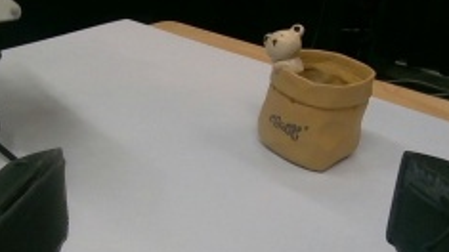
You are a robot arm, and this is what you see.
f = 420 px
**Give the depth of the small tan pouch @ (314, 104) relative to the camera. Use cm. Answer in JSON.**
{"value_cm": 30.9}

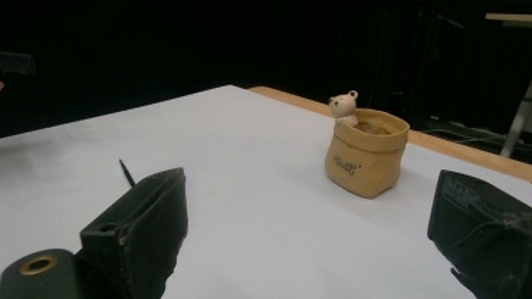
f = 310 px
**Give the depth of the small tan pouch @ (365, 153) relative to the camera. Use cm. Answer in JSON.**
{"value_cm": 32.0}

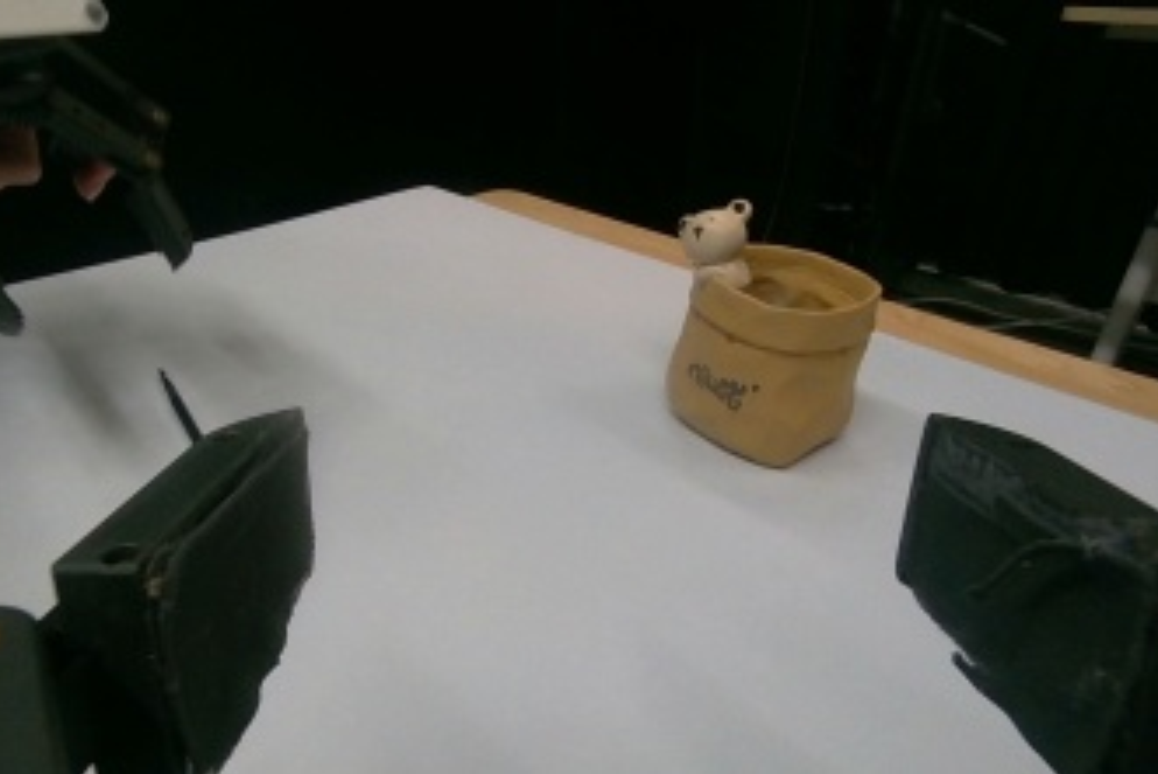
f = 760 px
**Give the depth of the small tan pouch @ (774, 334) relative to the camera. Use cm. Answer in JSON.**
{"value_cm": 30.7}

